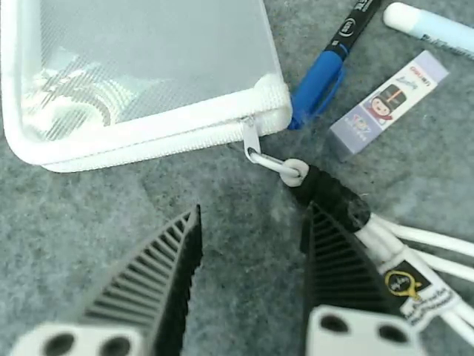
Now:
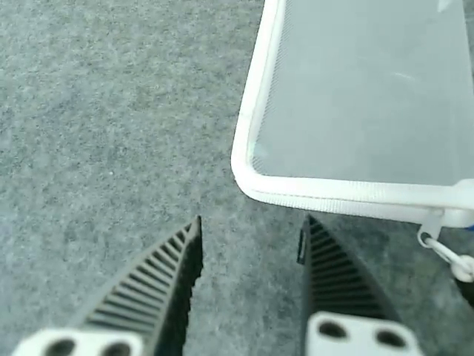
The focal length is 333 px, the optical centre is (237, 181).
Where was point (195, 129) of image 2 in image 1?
out of view
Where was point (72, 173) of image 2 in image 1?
out of view
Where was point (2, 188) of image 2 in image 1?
out of view
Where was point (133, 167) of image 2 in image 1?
out of view
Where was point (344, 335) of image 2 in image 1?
on the gripper
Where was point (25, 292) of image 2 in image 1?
out of view
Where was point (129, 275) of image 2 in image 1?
on the gripper
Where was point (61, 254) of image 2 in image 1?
out of view
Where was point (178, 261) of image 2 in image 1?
on the gripper
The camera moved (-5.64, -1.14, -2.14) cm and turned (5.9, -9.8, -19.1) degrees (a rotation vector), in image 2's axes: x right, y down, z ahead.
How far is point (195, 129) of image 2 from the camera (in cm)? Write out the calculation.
Same point in image 1: out of view, so can't triangulate
Depth by eye ≈ 19.8 cm
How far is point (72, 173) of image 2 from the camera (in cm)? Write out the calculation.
Same point in image 1: out of view, so can't triangulate
Depth by eye ≈ 19.9 cm
